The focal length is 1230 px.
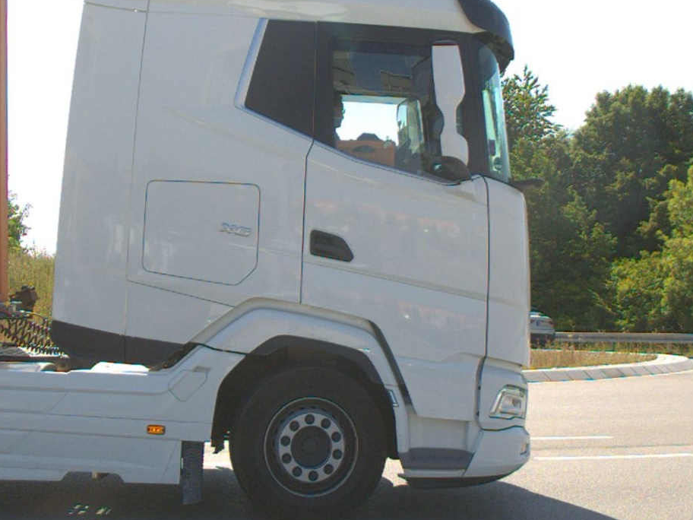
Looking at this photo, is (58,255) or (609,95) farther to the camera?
(609,95)

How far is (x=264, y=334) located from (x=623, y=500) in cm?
299

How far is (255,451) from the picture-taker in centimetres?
761

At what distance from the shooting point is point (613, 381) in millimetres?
19693

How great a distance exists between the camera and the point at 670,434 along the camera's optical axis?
12.7 metres

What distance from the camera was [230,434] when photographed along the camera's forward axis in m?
7.51

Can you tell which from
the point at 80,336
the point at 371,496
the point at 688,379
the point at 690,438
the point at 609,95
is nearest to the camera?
the point at 80,336

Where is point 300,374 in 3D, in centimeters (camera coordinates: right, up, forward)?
(-29, -68, 761)

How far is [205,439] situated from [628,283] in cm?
4412

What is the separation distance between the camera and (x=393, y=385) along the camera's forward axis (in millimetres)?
7598

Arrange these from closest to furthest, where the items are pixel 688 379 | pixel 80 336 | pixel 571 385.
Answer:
pixel 80 336 → pixel 571 385 → pixel 688 379

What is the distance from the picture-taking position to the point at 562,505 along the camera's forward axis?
8464 millimetres

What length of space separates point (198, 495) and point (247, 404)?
112 centimetres

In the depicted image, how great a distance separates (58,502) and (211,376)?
1.37 meters

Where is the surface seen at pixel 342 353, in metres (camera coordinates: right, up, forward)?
(-0.03, -0.56, 7.79)

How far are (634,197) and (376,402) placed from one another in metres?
60.6

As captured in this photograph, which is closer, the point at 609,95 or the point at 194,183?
the point at 194,183

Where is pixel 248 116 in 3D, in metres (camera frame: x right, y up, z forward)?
(-0.61, 0.85, 7.57)

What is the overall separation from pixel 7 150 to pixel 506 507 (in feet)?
12.8

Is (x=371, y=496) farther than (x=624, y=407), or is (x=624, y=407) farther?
(x=624, y=407)

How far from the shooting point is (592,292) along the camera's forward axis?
173 feet

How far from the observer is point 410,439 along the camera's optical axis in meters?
7.75

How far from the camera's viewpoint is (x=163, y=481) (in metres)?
9.05
